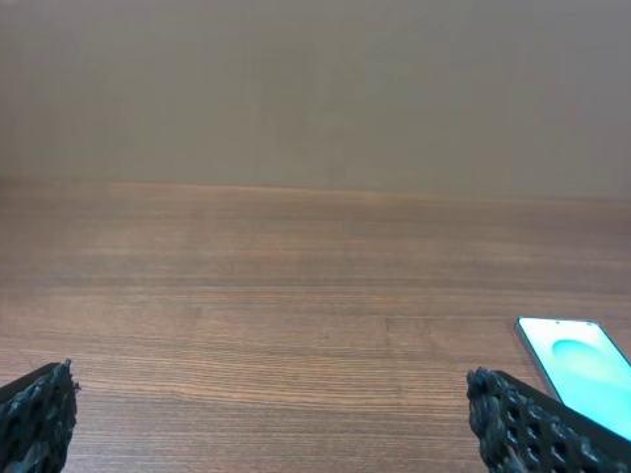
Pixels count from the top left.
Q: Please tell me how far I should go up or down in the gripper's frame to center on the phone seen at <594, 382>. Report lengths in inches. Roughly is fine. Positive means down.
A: 6
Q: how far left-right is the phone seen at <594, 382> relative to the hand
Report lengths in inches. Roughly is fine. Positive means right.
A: 9
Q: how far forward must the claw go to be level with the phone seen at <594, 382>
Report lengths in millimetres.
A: 163
